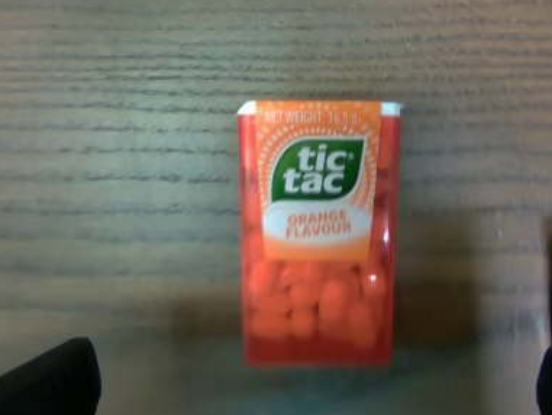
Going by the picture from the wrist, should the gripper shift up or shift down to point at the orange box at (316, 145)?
Up.
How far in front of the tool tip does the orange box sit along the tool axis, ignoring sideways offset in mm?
28 millimeters.
